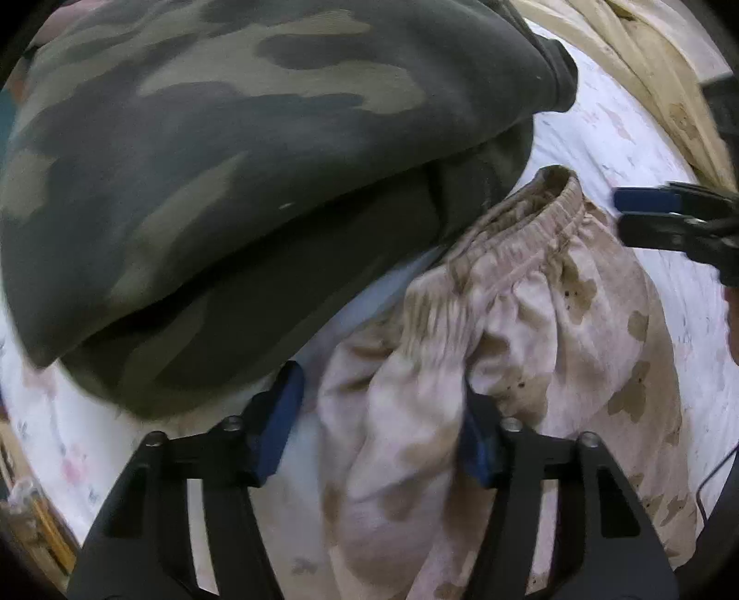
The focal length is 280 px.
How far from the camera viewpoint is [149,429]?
0.091 metres

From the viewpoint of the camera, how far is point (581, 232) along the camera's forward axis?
0.328 ft

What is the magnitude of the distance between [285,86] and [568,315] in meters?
0.117

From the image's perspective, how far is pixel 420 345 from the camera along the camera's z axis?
89mm

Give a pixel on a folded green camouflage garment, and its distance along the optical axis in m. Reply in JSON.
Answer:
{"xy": [222, 162], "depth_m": 0.048}

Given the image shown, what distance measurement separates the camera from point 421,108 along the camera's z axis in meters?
0.060

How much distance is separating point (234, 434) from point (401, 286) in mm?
84

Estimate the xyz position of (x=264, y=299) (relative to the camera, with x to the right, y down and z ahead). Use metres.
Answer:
(-0.029, 0.000, 0.074)

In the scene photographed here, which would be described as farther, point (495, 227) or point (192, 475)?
point (495, 227)

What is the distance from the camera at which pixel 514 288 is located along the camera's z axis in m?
0.094

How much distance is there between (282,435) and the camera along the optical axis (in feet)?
0.277

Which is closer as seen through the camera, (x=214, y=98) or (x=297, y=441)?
(x=214, y=98)

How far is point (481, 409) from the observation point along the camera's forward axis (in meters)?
0.081

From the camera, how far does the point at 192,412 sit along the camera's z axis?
0.095 metres

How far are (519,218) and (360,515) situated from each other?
0.416 feet

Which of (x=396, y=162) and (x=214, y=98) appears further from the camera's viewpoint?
(x=396, y=162)

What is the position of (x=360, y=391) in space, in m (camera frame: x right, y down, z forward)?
(-0.004, 0.033, 0.098)

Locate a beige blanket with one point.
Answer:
[647,69]

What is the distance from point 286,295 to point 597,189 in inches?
9.04
